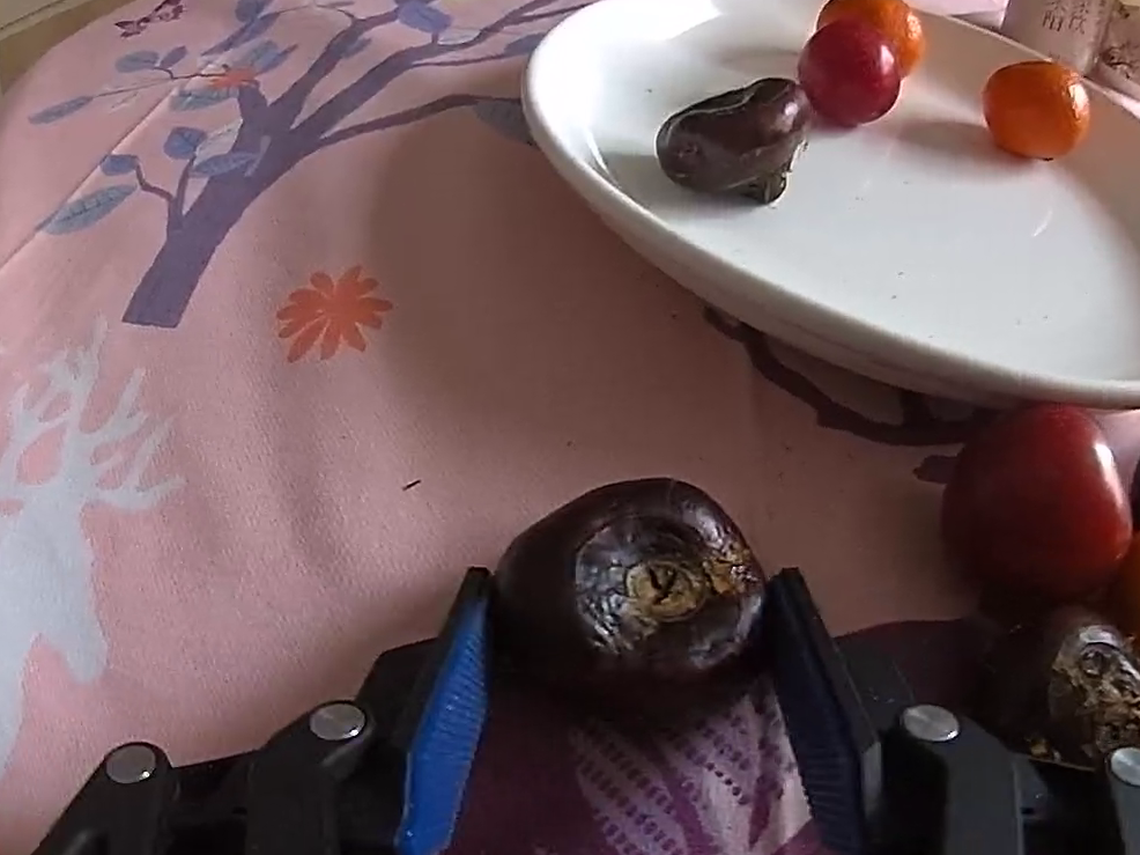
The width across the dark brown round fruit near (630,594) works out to 4 centimeters.
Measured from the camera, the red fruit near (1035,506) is 11 centimeters away.
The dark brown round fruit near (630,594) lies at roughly 11 centimeters from the camera.
